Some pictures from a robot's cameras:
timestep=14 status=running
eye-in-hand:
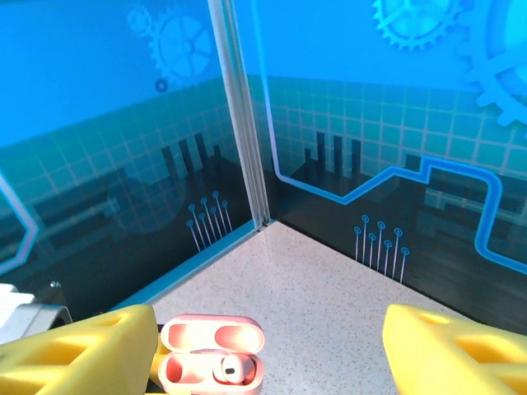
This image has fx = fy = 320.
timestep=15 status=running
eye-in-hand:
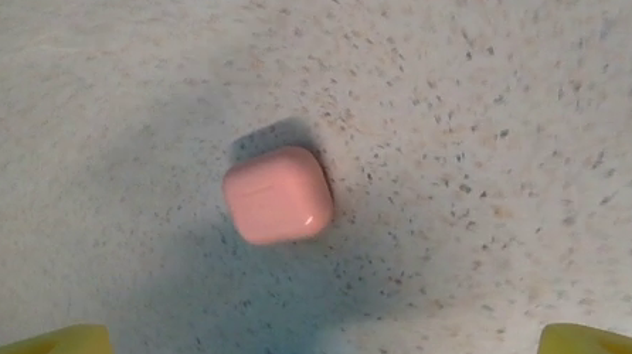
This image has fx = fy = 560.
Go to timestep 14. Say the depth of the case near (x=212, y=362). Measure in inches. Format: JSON {"estimate_in": 7.3}
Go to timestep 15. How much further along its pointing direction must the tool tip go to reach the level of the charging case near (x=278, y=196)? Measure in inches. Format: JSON {"estimate_in": 5.9}
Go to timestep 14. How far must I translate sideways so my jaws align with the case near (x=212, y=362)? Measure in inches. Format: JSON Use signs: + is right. {"right_in": -1.2}
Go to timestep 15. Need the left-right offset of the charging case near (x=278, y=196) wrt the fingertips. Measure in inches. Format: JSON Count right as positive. {"right_in": -0.7}
